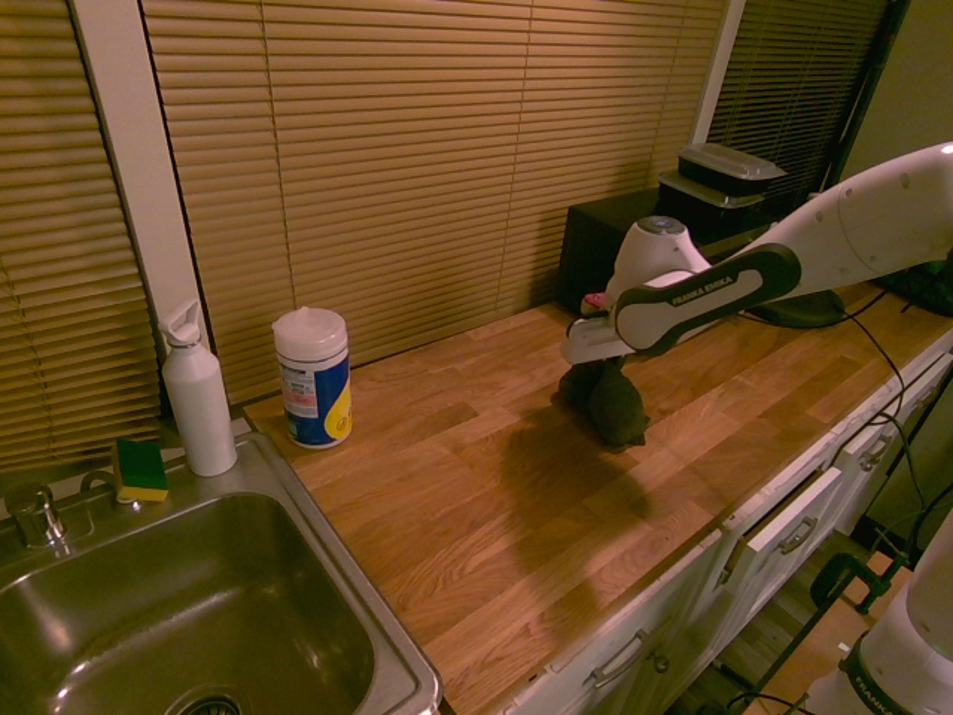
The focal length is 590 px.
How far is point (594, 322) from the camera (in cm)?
93.8
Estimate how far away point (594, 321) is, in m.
0.935
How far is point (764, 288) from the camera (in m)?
0.651
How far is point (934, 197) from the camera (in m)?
0.536
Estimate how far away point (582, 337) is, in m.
0.931
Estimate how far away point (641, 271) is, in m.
0.850
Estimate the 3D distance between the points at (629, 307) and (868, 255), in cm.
27.0
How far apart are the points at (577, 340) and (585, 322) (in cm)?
3.1
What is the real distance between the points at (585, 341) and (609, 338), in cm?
4.8
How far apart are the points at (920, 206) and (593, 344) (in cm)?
48.2
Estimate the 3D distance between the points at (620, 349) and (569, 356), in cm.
9.6
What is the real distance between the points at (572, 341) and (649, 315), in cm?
19.8
